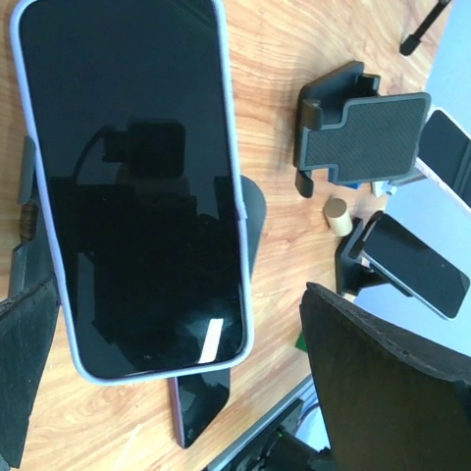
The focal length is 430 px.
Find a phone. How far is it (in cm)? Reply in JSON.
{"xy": [124, 59], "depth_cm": 14.8}
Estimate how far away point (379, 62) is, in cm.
44.8
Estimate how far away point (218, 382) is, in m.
0.38
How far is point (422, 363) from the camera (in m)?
0.08
